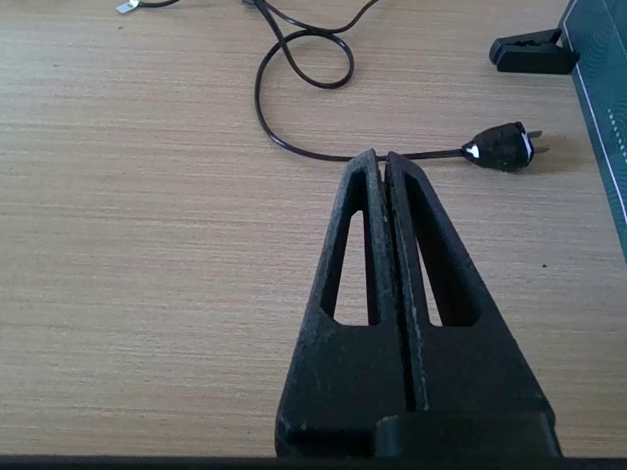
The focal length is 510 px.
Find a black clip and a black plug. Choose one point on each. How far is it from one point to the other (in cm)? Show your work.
Black clip: pixel (529, 52), depth ≈ 42.1 cm
Black plug: pixel (500, 150), depth ≈ 36.7 cm
Offset in the image plane ≈ 9.4 cm
Depth offset = 42.1 - 36.7 = 5.4 cm
Total distance = √(offset in the image plane² + depth offset²) = √(9.4² + 5.4²) = 10.8 cm
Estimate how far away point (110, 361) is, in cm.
28.2
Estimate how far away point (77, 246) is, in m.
0.320
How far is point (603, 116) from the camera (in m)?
0.381
